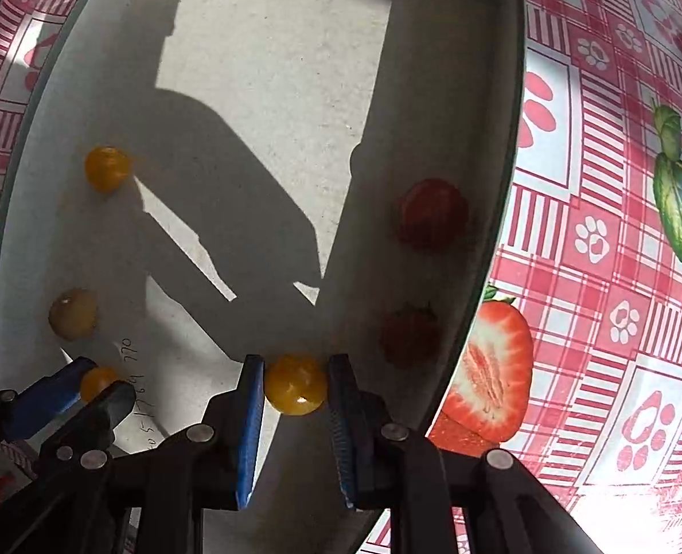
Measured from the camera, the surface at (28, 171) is 12.4 cm away.
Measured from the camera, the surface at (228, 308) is 13.4 cm away.
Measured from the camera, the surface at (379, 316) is 12.8 cm away.
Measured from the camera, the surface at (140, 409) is 14.1 cm away.
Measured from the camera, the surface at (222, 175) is 13.2 cm away.
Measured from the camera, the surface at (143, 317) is 13.9 cm away.
